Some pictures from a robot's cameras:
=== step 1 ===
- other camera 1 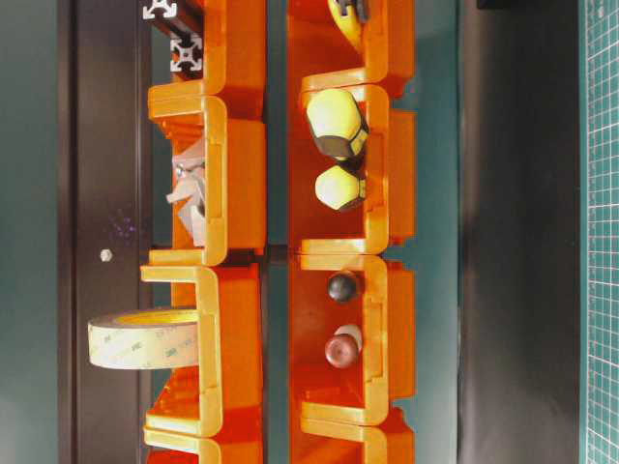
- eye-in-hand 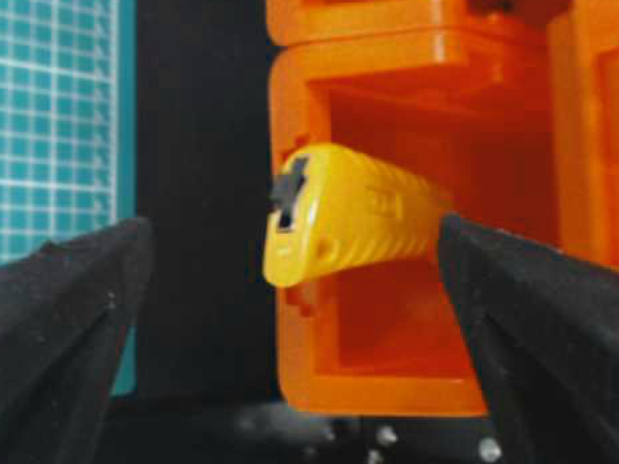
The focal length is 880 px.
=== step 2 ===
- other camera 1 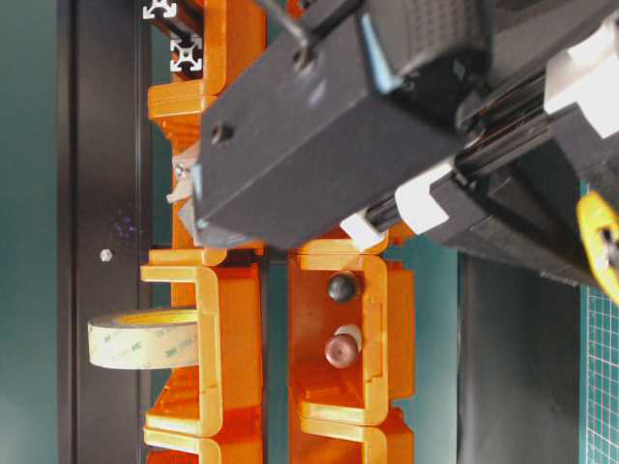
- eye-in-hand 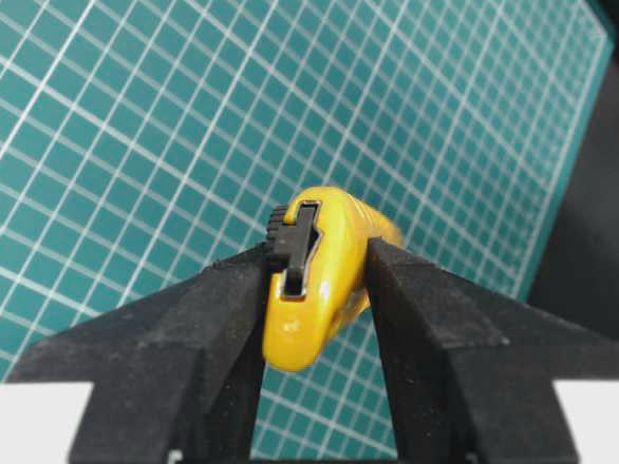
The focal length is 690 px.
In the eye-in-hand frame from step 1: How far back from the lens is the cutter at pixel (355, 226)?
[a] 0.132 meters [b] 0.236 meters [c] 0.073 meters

b

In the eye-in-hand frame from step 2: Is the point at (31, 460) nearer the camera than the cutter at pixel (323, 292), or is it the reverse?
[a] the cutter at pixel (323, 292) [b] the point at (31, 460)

b

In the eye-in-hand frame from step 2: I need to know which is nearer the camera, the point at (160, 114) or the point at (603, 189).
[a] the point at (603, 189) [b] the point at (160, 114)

b

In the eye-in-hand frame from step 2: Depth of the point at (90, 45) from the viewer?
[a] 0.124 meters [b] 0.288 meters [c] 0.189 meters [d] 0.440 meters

c

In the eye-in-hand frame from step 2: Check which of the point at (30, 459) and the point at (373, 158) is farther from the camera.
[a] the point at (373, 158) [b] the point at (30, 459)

a

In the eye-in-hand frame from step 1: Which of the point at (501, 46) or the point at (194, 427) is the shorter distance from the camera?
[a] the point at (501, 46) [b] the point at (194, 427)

a

